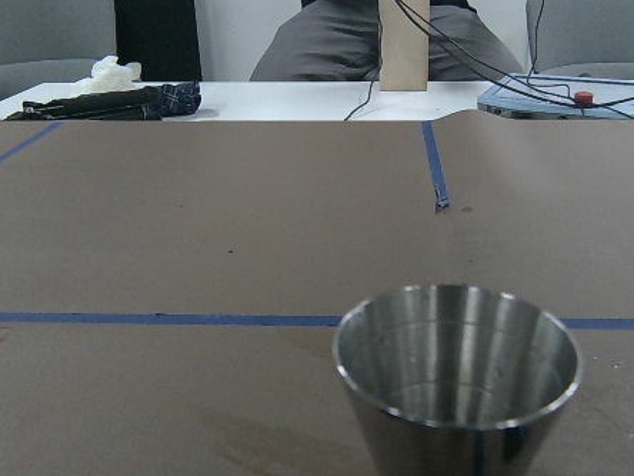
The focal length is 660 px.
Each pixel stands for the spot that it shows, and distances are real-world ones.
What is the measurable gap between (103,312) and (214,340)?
74 mm

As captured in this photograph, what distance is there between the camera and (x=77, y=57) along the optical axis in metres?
2.342

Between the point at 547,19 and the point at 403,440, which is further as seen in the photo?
the point at 547,19

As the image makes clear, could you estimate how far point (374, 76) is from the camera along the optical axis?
1542 mm

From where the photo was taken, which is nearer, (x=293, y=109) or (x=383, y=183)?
(x=383, y=183)

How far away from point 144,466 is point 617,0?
217.3 centimetres

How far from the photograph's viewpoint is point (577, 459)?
0.258 m

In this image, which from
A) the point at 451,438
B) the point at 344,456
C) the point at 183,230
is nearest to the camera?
the point at 451,438

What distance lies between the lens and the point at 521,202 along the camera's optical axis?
498mm

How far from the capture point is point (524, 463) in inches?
5.17

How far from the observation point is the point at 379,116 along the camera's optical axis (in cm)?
113.1

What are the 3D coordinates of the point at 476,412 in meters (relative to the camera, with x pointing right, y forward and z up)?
(0.037, 0.152, -0.040)

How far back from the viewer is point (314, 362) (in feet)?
1.070

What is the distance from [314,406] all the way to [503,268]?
17.0 cm

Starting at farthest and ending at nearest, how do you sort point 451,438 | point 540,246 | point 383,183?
point 383,183 > point 540,246 > point 451,438

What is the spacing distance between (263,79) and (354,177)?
38.52 inches

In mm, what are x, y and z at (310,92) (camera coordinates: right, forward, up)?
(-12, 1312, 288)

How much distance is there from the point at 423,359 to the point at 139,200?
0.419 metres

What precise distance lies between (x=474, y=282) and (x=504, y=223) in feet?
0.301

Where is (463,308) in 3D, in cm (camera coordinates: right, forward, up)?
(3.3, 15.0, -1.6)

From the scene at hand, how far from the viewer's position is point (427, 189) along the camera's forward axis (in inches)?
20.90

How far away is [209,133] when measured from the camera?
70.4cm

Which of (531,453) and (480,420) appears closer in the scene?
(531,453)
